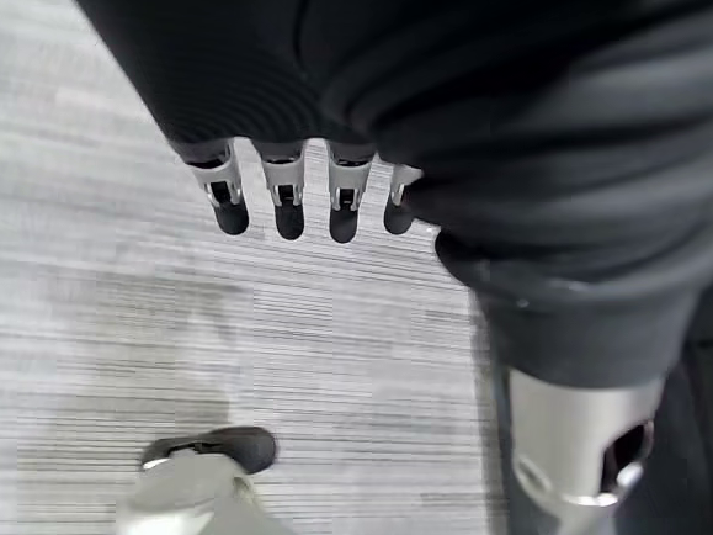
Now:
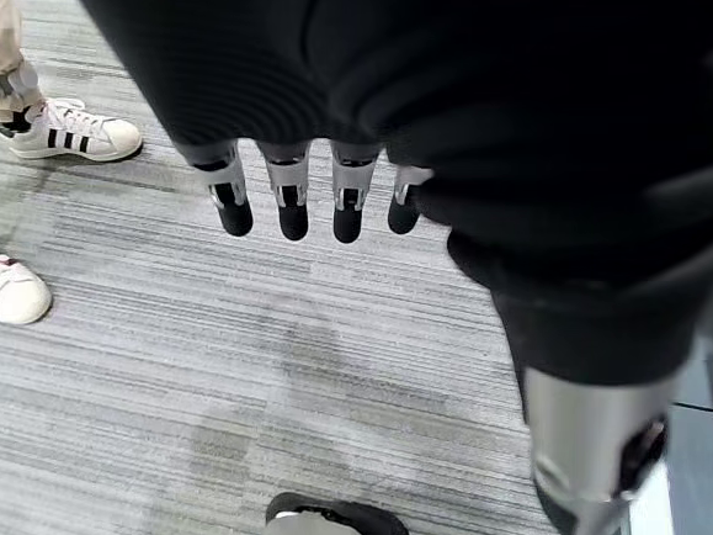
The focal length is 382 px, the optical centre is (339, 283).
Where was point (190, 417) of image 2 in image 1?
[166, 390]
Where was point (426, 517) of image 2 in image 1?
[387, 440]
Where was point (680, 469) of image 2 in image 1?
hidden
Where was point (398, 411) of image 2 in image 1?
[359, 359]
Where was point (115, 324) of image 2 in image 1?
[58, 305]
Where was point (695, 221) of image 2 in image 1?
on the gripper
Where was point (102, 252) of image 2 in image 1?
[21, 222]
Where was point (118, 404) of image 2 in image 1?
[84, 388]
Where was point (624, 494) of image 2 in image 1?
on the gripper
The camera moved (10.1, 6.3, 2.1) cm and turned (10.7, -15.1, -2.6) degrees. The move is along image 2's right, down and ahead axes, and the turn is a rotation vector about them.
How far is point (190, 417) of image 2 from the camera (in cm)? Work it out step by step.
Match in image 1: (166, 390)
Lens distortion: small
Corrected for the turn = (166, 390) rotated by (-10.7, 15.1, 2.6) degrees = (263, 454)
Shift in x = 263 − 190 = 73 px
Pixels from centre = 263 − 339 = -76 px
Depth = (focal length × move right − pixels from centre × move ahead) ÷ shift = (382 × 10.1 − (-76) × 2.1) ÷ 73 = (3858.2 − (-159.6)) ÷ 73 = 4017.8 ÷ 73 = 55.0 cm
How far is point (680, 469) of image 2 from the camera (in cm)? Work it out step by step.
Match in image 1: hidden, so can't triangulate
Depth ≈ 40.8 cm
